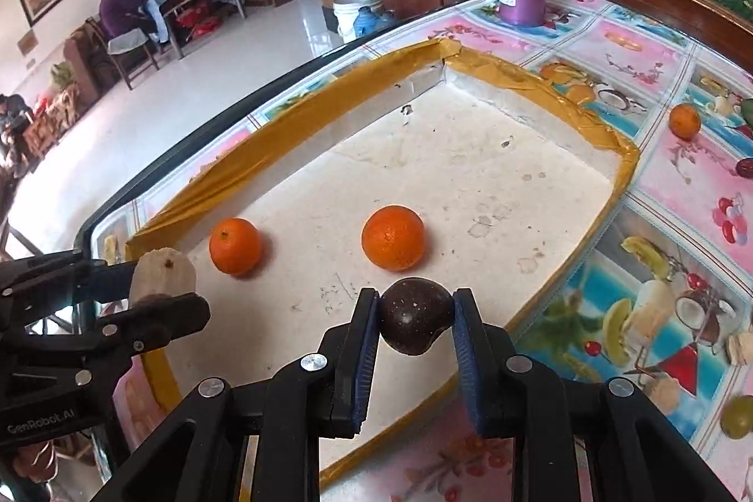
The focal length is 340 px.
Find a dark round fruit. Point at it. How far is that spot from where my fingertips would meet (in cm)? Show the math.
Where the fingertips would meet: at (414, 304), depth ≈ 12.9 cm
Dark round fruit: at (415, 309), depth ≈ 10.8 cm
Ahead = object depth - fingertip depth = 10.8 - 12.9 = -2.1 cm
Right of the fingertips ≈ 0.0 cm
Down from the fingertips ≈ -0.4 cm
Straight-line distance = sqrt(ahead^2 + right^2 + down^2) = sqrt((-2.1)^2 + 0.0^2 + (-0.4)^2) = 2.1 cm
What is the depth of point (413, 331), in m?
0.107
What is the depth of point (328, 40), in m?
2.174
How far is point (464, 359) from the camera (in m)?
0.089
